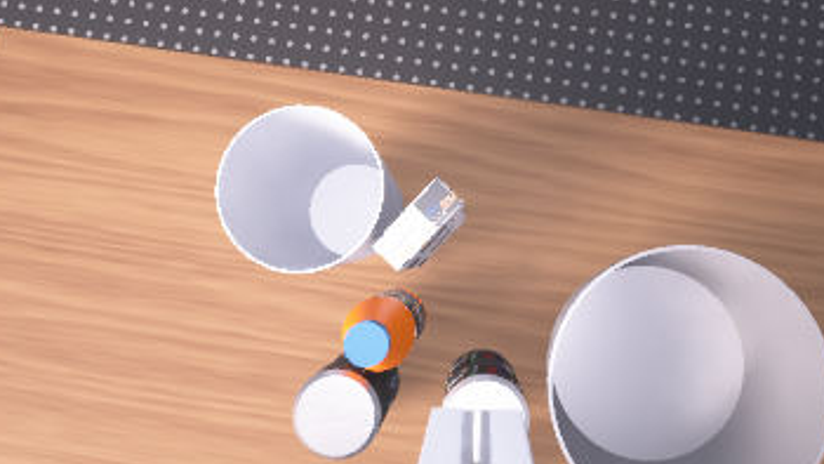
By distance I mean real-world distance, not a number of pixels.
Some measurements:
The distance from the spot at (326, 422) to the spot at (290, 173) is 8.0 in.
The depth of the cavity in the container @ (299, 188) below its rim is 7.3 in.
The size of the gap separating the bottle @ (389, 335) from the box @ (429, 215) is 1.0 in.
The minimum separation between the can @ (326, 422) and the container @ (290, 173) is 3.0 in.
